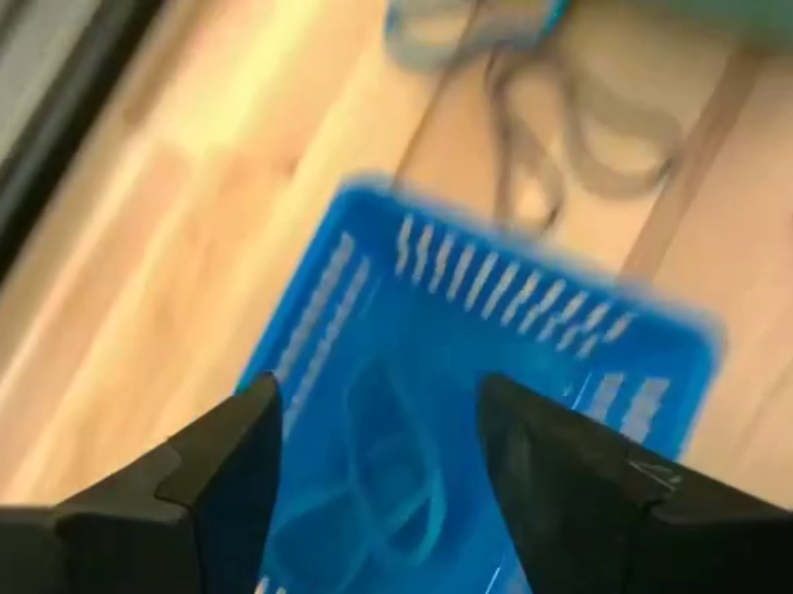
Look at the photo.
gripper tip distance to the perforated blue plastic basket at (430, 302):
101 millimeters
